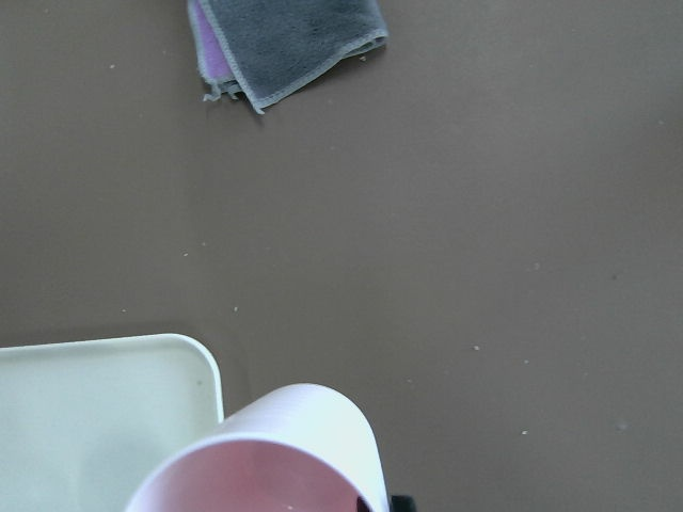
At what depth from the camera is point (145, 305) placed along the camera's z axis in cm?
35.5

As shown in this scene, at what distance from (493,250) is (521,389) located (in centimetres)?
9.1

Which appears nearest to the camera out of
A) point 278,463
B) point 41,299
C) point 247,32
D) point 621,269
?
point 278,463

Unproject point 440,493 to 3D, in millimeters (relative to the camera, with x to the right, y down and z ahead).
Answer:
(63, 156, 321)

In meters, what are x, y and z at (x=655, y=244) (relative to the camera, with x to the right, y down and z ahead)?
(0.196, -0.006, 0.308)

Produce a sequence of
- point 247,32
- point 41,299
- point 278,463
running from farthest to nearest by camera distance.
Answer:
point 41,299, point 247,32, point 278,463

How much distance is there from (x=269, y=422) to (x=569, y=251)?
225 mm

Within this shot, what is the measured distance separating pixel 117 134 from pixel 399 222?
0.216 m

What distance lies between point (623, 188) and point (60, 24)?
0.418 m

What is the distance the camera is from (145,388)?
351mm

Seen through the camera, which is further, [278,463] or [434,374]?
[434,374]

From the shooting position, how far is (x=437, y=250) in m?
0.327

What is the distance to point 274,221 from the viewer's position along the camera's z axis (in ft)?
1.126

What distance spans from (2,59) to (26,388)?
0.252m

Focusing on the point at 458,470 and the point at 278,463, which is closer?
the point at 278,463

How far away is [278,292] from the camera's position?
341 millimetres

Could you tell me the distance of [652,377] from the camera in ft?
1.002

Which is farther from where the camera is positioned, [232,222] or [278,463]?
[232,222]

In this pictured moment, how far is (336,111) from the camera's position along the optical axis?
1.115ft

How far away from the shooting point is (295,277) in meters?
0.340

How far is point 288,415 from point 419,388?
15.1cm

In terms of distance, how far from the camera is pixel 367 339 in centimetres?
33.1

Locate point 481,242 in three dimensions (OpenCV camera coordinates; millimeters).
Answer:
(91, -8, 323)
